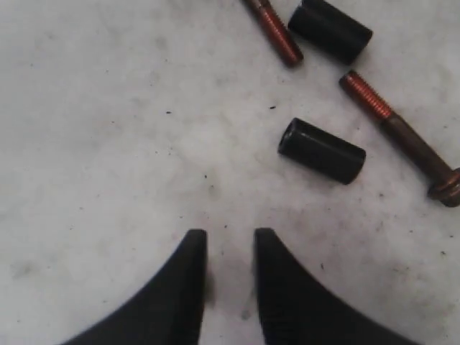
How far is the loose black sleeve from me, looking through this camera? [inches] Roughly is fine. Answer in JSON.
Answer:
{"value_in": 6}
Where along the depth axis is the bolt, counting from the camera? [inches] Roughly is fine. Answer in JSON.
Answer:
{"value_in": 6}
